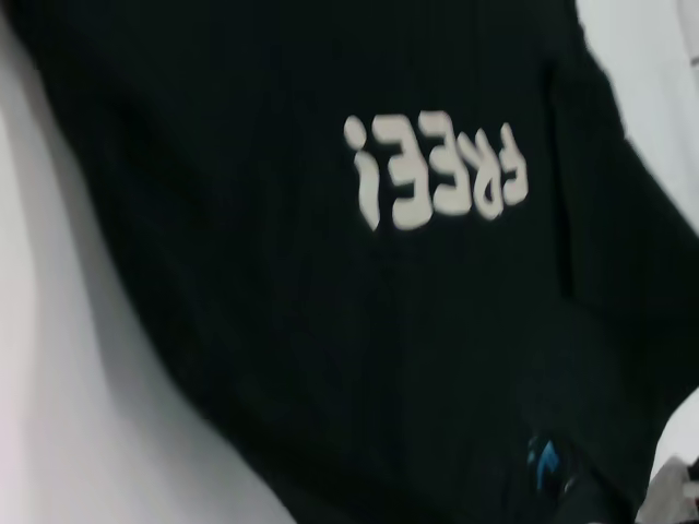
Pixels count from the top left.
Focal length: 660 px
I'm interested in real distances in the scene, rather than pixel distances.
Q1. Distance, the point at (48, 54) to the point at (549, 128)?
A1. 0.344 meters.

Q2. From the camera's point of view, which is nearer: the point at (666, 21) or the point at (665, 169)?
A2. The point at (665, 169).

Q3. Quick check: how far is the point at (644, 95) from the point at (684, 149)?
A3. 0.117 meters.

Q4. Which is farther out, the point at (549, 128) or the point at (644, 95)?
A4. The point at (644, 95).

